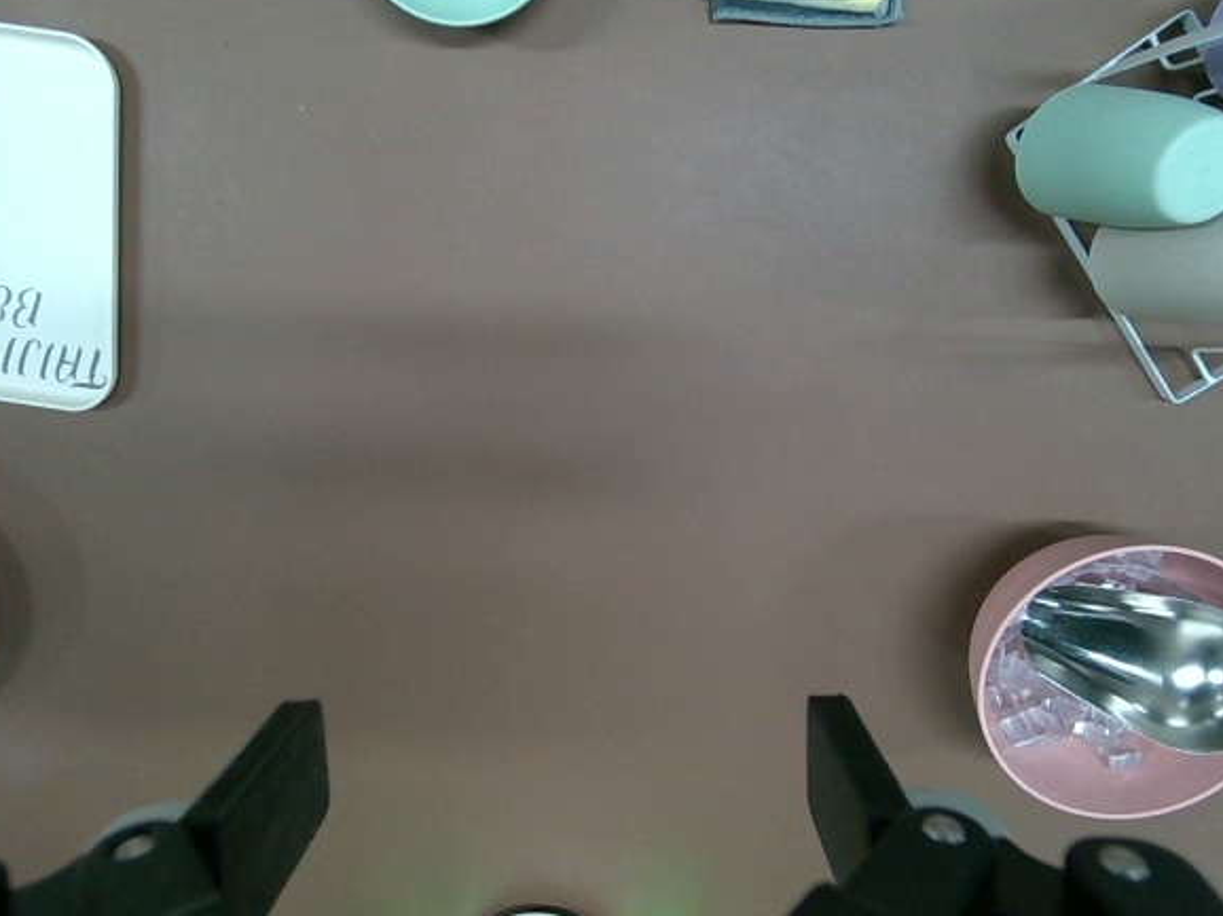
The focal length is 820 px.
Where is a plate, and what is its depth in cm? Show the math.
Pixel: (28, 92)
Endpoints: (29, 28), (29, 405)
Size in the image = 405 - 28 = 377 px
Physical size ≈ 26.6 cm
Distance from the camera = focal length * physical size / size in the image = 820 * 26.6 / 377 = 57.9 cm
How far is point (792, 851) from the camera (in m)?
0.668
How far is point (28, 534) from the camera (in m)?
0.641
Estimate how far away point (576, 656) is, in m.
0.641
